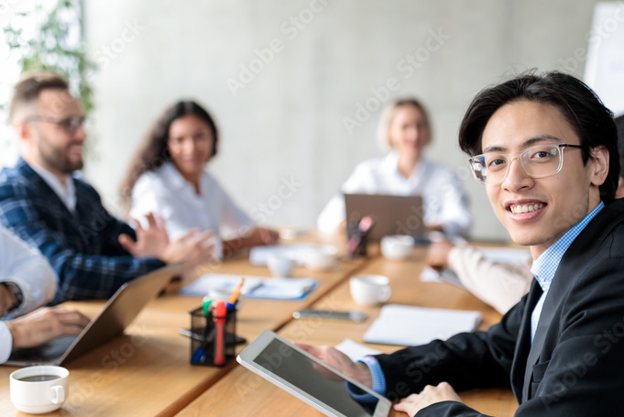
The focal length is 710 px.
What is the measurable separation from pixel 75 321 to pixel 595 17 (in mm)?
4003

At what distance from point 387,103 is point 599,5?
1.51m

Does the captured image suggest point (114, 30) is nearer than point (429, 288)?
No

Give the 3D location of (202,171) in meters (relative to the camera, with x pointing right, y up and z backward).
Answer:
(-0.56, 0.19, -3.62)

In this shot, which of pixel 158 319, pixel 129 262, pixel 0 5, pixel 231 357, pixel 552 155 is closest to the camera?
pixel 552 155

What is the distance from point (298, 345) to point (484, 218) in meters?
3.76

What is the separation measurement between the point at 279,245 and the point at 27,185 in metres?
1.21

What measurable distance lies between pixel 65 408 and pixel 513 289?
131 cm

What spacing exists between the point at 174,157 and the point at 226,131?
1982 millimetres

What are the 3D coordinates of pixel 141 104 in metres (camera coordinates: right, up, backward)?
(-1.32, 0.81, -5.55)

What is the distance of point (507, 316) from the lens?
1.51m

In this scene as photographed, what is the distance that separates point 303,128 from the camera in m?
5.25

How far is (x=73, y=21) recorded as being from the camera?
5.37 meters

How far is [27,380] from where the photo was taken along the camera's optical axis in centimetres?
129

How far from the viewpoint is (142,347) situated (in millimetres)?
1729

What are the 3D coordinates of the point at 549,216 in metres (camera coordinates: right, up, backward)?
(0.40, -0.01, -1.18)

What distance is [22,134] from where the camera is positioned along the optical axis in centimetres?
261

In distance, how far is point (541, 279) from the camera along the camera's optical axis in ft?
4.18

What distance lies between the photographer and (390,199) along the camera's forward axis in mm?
3208

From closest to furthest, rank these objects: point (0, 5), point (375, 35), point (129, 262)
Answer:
point (129, 262) → point (0, 5) → point (375, 35)

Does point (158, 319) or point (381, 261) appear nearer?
point (158, 319)

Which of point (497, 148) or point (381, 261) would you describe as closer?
point (497, 148)

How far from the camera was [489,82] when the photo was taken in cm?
474
